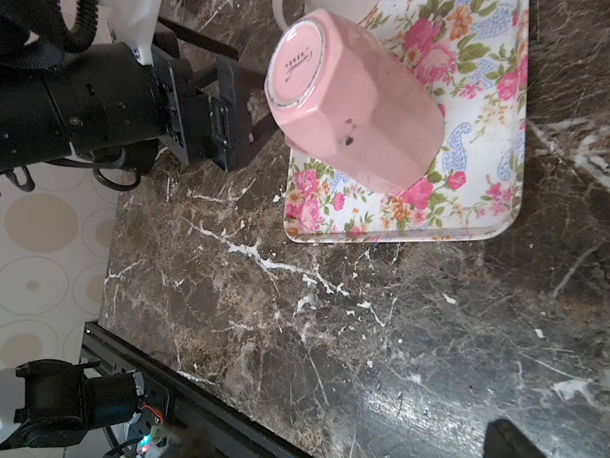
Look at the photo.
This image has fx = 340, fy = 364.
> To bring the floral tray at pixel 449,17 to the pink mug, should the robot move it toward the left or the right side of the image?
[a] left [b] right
a
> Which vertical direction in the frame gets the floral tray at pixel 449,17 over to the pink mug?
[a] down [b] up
a
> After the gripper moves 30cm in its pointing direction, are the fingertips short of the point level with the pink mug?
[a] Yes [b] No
b
